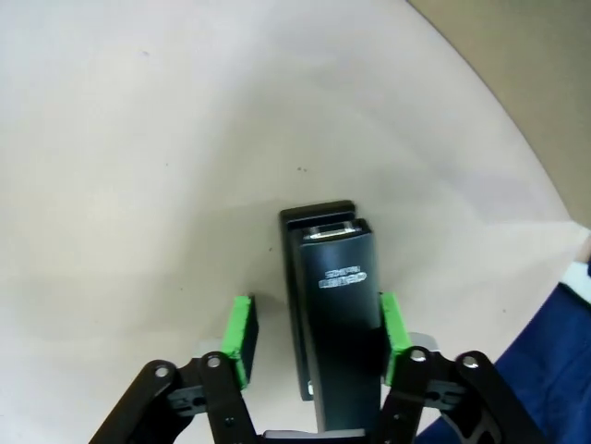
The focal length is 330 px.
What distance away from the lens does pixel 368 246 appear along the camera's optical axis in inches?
4.54

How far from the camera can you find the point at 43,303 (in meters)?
0.13

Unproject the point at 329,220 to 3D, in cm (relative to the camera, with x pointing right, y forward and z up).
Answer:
(1.3, 13.3, 0.4)

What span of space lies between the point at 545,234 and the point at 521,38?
0.484 feet

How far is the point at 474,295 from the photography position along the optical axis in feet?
0.60

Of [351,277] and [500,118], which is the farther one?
[500,118]

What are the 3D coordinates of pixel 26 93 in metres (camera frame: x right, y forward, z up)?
(-0.109, 0.096, 0.055)

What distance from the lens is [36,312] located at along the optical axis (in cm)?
13.1

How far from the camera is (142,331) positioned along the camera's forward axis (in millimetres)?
147

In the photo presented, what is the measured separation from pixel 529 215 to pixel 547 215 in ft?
0.07

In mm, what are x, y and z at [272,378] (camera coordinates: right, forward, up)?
(-13, 175, -83)

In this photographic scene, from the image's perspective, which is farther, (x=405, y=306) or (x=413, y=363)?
(x=405, y=306)

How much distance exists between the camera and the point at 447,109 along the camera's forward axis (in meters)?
0.14

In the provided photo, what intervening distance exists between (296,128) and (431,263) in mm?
99

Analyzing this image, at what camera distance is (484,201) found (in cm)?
15.9

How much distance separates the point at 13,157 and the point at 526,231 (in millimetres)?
275

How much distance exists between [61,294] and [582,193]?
28.3 cm

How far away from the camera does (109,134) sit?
0.368 ft

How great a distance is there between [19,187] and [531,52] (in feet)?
0.69

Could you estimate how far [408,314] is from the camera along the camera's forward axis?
0.579ft

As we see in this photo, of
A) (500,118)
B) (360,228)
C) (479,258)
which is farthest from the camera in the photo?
(479,258)

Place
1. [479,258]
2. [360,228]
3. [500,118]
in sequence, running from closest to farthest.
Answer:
[360,228], [500,118], [479,258]
